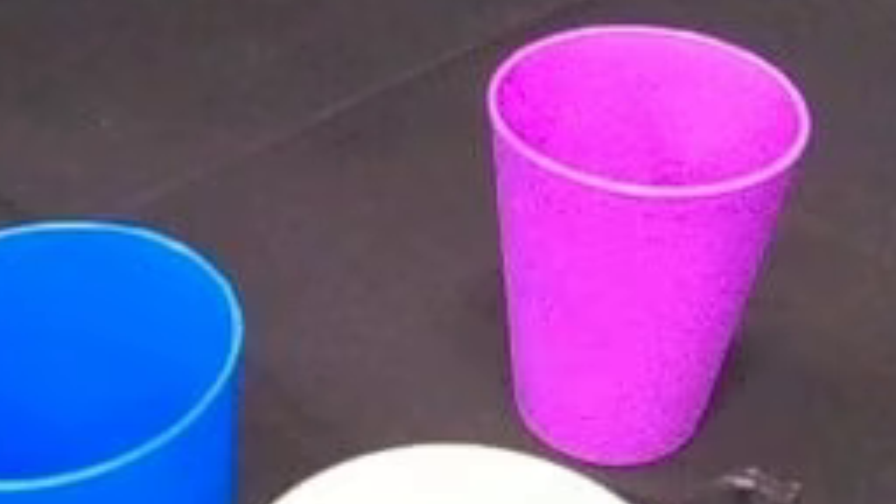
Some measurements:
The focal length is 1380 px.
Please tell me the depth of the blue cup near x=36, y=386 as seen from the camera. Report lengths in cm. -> 26 cm
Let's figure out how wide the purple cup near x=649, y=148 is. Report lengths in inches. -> 2 in
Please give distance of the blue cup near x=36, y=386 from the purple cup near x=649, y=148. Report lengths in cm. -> 15 cm
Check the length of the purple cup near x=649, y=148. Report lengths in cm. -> 10 cm
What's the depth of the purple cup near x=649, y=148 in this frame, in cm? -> 32 cm
